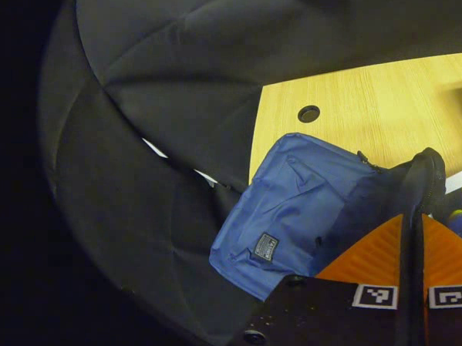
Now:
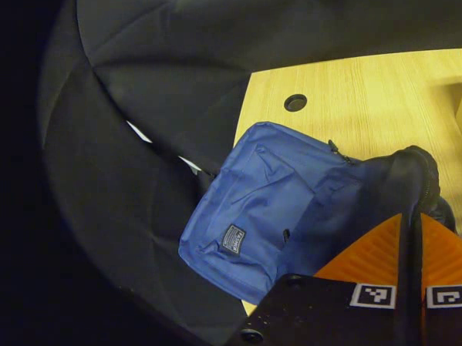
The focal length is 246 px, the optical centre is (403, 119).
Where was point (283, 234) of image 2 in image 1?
[315, 241]
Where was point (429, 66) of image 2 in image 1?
[437, 72]
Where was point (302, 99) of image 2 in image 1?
[315, 109]
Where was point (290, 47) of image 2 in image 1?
[300, 59]
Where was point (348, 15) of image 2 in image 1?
[355, 27]
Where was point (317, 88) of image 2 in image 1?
[329, 98]
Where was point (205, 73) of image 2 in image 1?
[217, 88]
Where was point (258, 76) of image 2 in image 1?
[270, 89]
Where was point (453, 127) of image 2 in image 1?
out of view
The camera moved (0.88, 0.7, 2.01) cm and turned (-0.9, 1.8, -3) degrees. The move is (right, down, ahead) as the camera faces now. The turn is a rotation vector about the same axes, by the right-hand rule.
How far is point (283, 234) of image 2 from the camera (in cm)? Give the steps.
In image 1: (315, 241)
Lens distortion: too large to triangulate
Depth ≈ 28.6 cm
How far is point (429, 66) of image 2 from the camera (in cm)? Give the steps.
In image 1: (437, 72)
Lens distortion: too large to triangulate
Depth ≈ 65.2 cm
